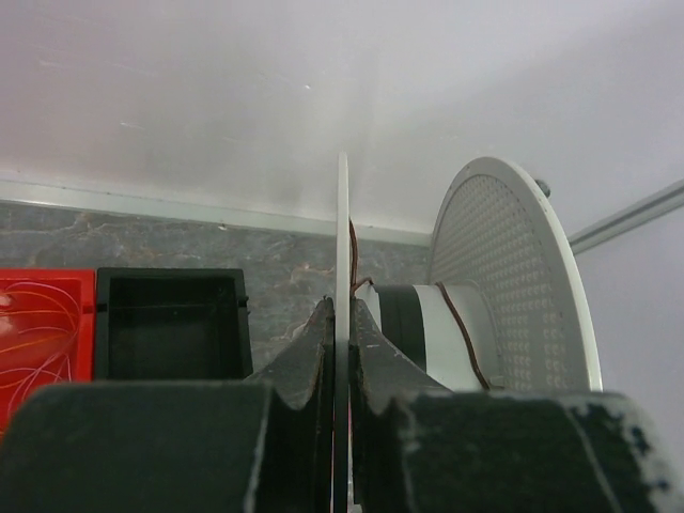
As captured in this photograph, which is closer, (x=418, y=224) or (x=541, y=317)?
(x=541, y=317)

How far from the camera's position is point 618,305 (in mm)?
692

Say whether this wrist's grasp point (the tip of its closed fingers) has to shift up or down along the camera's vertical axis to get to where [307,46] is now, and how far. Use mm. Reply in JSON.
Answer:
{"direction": "up", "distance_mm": 186}

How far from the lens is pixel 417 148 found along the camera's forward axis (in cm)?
46.3

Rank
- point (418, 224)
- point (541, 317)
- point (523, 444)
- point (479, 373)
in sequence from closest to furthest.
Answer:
point (523, 444), point (541, 317), point (479, 373), point (418, 224)

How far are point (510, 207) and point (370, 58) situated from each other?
24.6cm

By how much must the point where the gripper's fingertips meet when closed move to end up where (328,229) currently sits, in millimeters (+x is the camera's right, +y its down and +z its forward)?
(-25, -57, 416)

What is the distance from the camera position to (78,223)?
0.42m

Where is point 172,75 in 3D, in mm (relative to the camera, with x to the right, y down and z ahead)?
(-142, -147, 335)

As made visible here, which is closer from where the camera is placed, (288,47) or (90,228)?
(288,47)

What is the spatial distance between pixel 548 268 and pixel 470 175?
0.241 ft

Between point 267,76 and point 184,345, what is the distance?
0.27 metres

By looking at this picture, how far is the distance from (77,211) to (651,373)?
2.649 ft

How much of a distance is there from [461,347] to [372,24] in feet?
0.86

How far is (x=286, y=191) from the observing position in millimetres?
509

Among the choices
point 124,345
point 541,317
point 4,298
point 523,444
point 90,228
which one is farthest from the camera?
point 90,228

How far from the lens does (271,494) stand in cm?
4.4

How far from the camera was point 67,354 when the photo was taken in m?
0.35

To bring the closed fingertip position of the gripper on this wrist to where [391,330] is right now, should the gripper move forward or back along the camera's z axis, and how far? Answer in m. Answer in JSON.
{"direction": "forward", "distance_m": 0.022}

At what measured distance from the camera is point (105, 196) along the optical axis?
0.45 m

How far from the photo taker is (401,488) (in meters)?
0.03

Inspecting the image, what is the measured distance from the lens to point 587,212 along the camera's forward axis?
0.67m

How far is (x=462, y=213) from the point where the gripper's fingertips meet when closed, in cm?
8.4

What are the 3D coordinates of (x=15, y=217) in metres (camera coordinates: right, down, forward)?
(-0.318, -0.038, 0.396)

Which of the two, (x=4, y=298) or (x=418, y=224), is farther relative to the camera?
(x=418, y=224)

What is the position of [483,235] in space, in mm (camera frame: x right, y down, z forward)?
(56, -9, 174)

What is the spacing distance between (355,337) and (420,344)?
6.9cm
